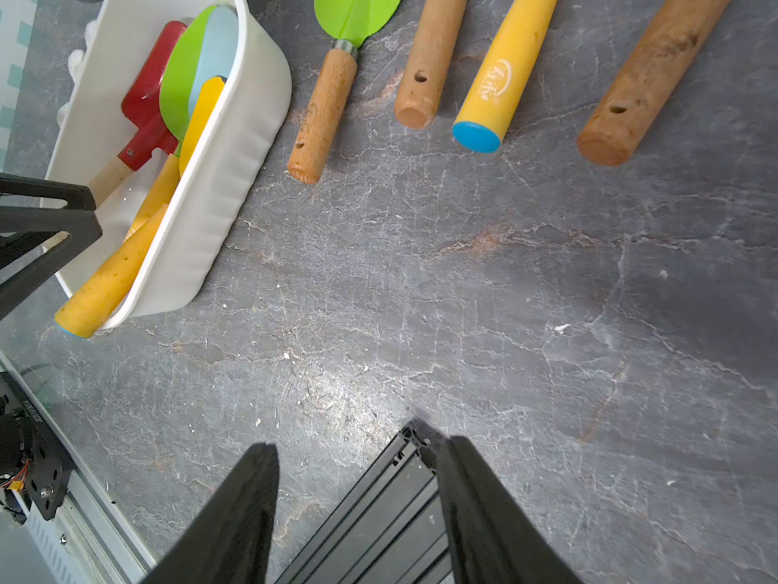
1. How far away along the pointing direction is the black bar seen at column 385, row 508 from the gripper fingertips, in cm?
Roughly 5.8 centimetres
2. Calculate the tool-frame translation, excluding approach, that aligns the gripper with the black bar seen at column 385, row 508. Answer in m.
Right: 0.014 metres; down: 0.111 metres
